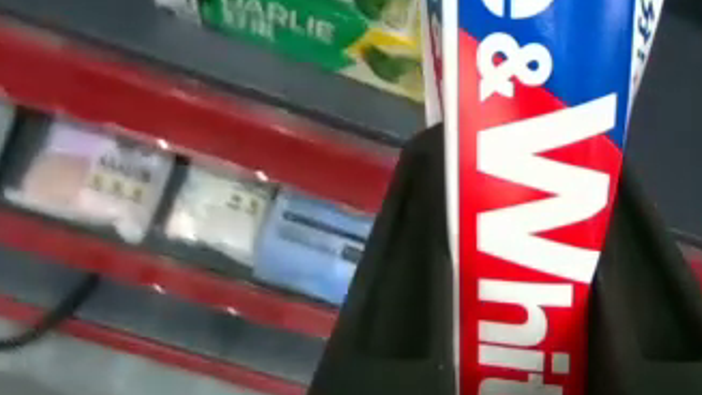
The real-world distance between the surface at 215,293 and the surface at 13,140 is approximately 25.1 centimeters.
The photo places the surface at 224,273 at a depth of 74.2 centimeters.
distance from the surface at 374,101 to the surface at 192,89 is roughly 8.6 centimeters
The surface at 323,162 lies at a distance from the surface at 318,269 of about 37.7 centimeters.
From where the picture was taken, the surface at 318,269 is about 71.5 centimeters away.
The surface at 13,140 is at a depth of 74.6 centimeters.
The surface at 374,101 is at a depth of 34.7 centimeters.
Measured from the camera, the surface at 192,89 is 34.0 centimeters away.
